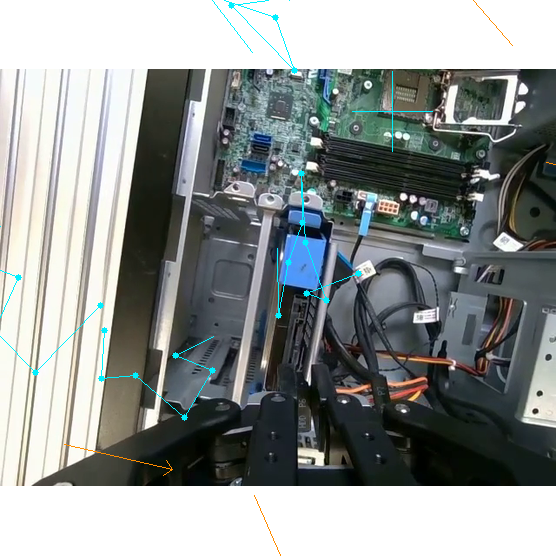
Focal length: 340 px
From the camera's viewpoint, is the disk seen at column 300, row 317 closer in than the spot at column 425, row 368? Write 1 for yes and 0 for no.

1

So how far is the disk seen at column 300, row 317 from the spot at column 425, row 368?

21.2 cm

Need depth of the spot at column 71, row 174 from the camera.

32.3 cm

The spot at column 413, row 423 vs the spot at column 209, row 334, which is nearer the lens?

The spot at column 413, row 423

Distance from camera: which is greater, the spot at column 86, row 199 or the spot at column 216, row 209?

The spot at column 86, row 199

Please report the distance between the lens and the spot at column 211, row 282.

33.2 cm

